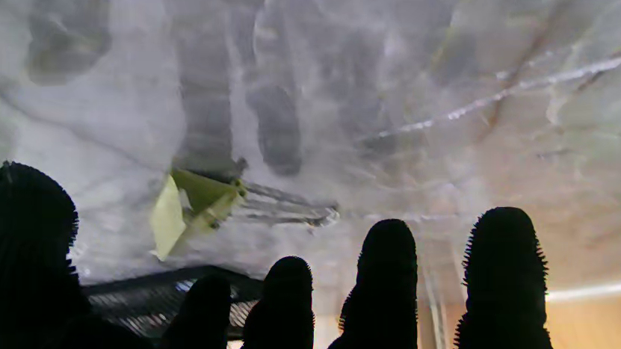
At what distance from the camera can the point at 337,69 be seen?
0.343 feet

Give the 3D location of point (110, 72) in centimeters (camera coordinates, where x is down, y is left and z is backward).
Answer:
(-2.5, 4.9, -9.7)

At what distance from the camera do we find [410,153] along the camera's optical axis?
0.486 feet

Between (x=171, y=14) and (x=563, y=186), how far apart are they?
0.18m

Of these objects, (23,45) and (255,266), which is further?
(255,266)

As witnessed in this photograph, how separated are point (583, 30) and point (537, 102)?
0.03 metres

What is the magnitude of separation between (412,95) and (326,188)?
0.06m

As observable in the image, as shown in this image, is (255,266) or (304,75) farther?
(255,266)

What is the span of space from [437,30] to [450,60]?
0.01 m

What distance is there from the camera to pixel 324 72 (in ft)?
0.35

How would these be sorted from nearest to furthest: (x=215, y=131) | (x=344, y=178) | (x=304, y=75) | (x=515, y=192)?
(x=304, y=75), (x=215, y=131), (x=344, y=178), (x=515, y=192)

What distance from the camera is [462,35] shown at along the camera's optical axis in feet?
0.32

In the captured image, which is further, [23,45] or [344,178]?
[344,178]

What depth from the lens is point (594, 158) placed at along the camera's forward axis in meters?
0.16

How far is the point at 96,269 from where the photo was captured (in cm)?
26.5

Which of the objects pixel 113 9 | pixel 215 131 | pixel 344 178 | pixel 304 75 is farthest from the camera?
pixel 344 178

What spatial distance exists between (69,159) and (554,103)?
154mm

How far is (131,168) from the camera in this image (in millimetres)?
142

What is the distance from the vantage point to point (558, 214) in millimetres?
220

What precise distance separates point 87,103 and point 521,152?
0.14 meters

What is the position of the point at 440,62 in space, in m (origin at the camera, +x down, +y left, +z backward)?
(-0.028, -0.032, -0.106)

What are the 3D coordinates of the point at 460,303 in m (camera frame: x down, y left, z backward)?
(0.151, -0.174, -0.492)

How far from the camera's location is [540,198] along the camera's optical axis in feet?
0.65
